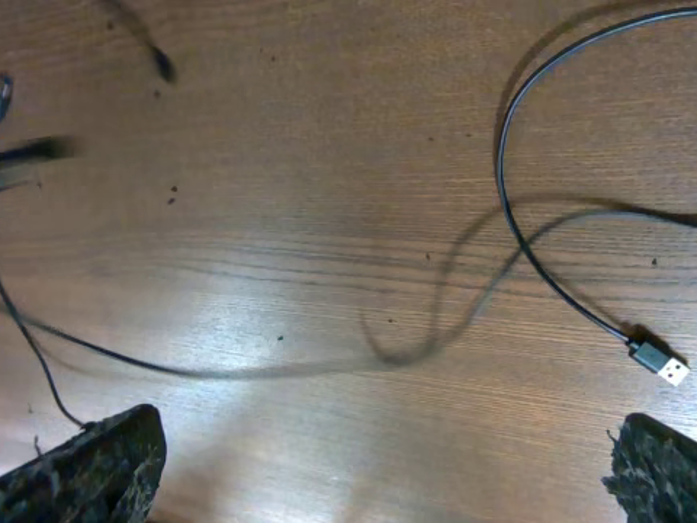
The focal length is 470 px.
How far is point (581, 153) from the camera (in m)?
0.24
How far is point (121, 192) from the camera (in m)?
0.38
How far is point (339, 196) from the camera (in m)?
0.30
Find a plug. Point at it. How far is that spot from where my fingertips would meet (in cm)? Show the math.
Where the fingertips would meet: pixel (394, 433), depth ≈ 9.5 cm
Plug: pixel (652, 353), depth ≈ 25.4 cm
Ahead = object depth - fingertip depth = 25.4 - 9.5 = 15.9 cm
Right of the fingertips ≈ 14.0 cm
Down from the fingertips ≈ 1.6 cm
Straight-line distance = sqrt(ahead^2 + right^2 + down^2) = sqrt(15.9^2 + 14.0^2 + 1.6^2) = 21.2 cm
